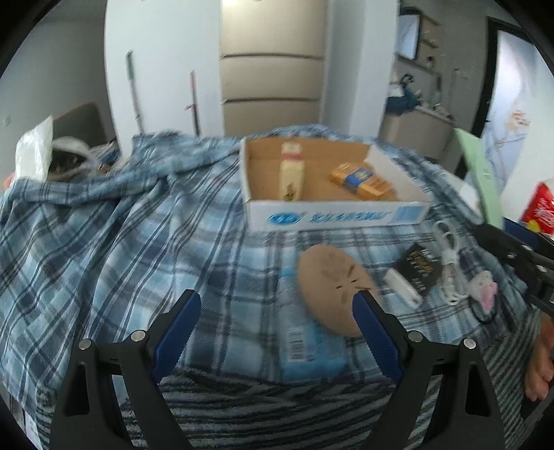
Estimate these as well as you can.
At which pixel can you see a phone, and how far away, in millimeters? I don't see a phone.
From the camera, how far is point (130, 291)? Seen from the camera, point (130, 291) lies at a depth of 160 mm.
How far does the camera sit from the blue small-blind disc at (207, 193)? I can't tell, because I don't see any blue small-blind disc.
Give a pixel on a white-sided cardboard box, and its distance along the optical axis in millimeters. (332, 216), 216 mm
